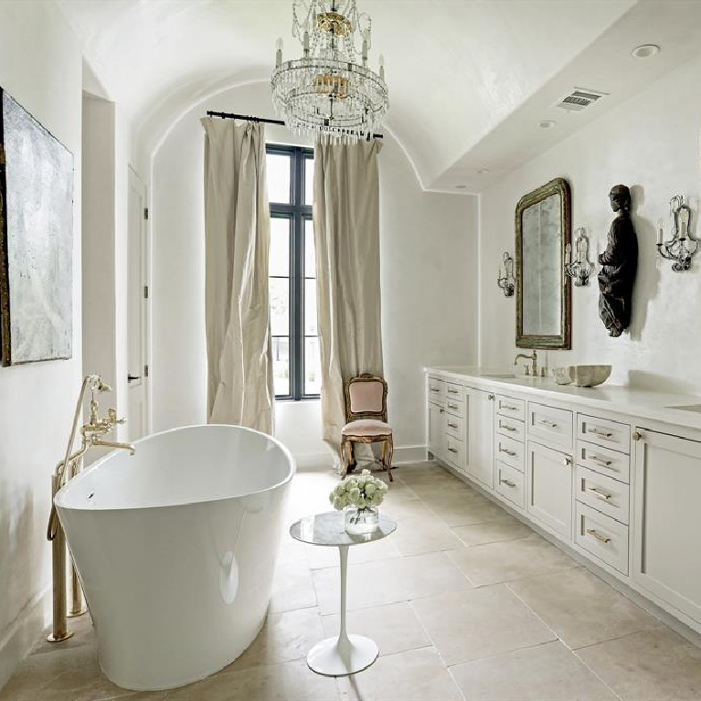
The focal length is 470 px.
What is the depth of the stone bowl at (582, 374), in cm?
295.7
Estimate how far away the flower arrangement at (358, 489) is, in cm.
184.8
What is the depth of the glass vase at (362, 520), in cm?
186.3
